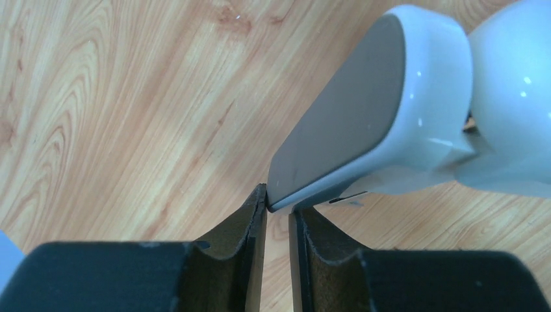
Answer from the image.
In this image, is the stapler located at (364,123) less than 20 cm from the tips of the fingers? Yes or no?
Yes

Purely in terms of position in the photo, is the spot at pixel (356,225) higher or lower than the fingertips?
Lower

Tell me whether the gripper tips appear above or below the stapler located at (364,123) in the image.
Below

